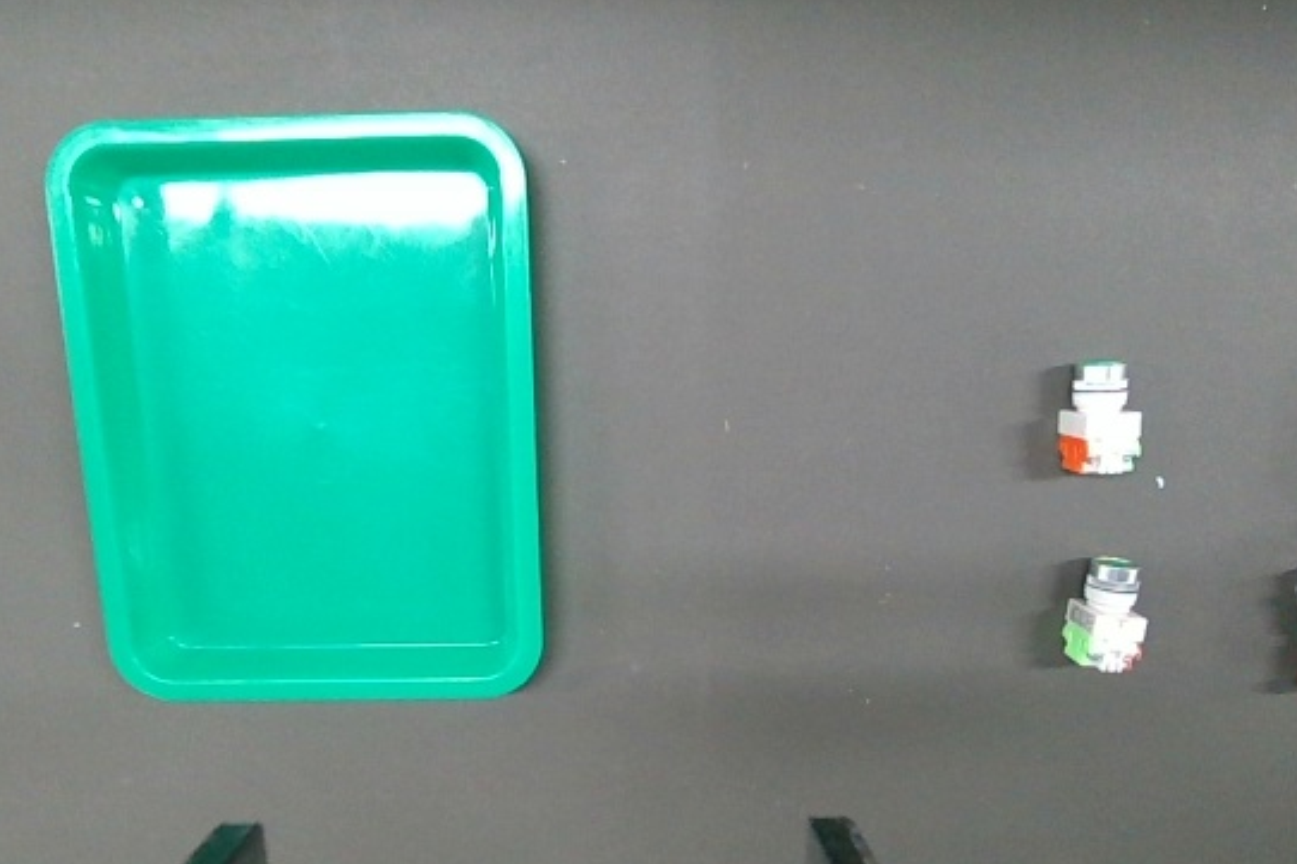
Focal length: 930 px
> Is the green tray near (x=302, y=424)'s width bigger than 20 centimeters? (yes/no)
yes
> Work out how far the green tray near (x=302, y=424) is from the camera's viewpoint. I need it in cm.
55.4 centimeters
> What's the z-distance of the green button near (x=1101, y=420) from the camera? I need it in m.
0.512 meters
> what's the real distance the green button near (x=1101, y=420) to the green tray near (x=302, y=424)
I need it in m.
0.458 meters
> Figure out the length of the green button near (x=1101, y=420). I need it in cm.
6.3 centimeters
